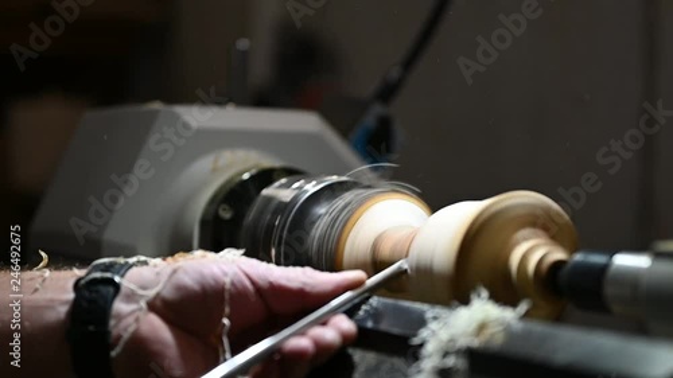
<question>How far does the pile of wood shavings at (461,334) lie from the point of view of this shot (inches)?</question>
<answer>Depth: 27.5 inches.</answer>
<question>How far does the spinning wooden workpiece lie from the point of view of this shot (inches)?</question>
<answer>Depth: 30.2 inches.</answer>
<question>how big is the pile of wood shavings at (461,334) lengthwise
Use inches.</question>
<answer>2.9 inches end to end.</answer>
